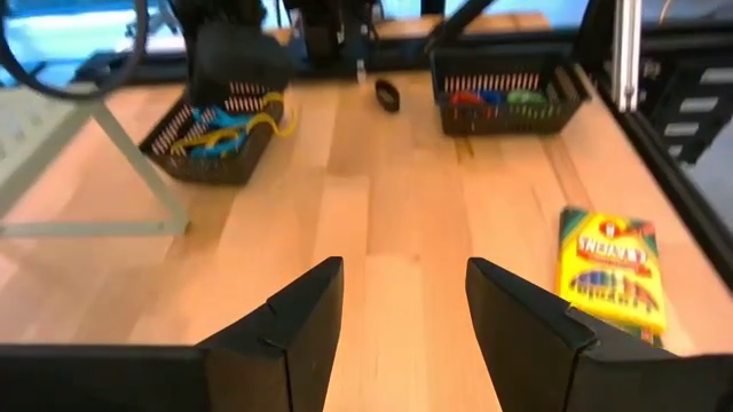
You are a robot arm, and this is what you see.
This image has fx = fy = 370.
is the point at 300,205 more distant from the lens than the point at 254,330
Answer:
yes
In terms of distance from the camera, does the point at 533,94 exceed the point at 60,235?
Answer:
yes
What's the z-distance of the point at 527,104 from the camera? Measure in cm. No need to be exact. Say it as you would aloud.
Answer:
thirty-nine centimetres
